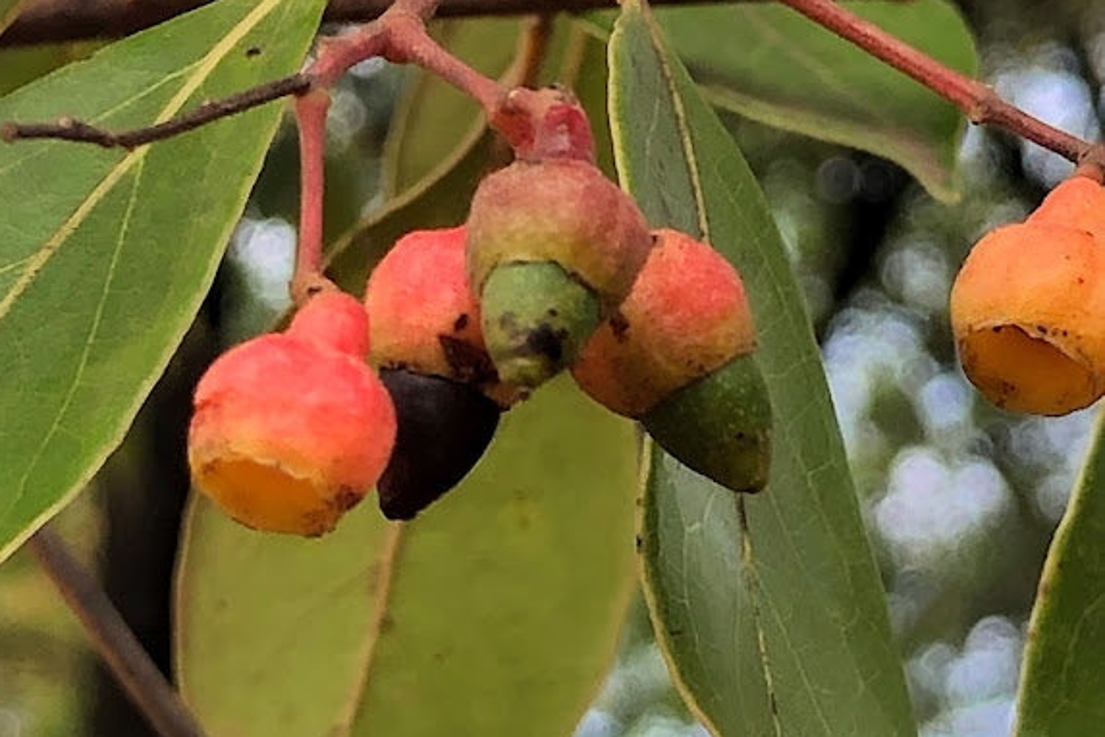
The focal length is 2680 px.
Input: What's the real length of the red fruit located at (431,367), longest dimension? I need it in metres. Round it.
Output: 0.02
Input: Guess the length of the fruit cluster located at (490,352). I need it in metres. Round it.
Output: 0.04
